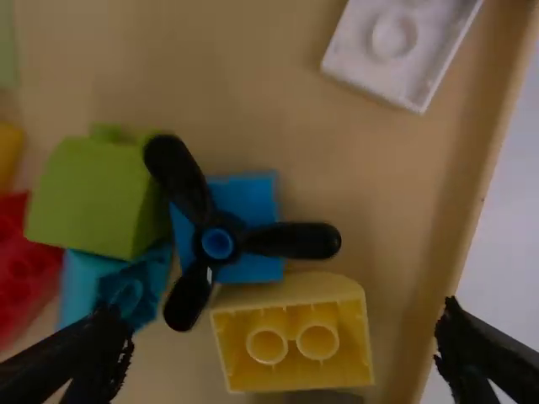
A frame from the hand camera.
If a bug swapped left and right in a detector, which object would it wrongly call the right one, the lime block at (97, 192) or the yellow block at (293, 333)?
the lime block
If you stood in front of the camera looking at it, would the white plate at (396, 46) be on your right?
no
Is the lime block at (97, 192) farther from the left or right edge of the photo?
right
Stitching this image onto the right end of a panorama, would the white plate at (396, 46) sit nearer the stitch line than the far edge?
no
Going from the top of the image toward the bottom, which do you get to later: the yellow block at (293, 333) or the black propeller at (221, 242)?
the yellow block
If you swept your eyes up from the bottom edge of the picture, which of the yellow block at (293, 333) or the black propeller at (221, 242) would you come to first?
the yellow block
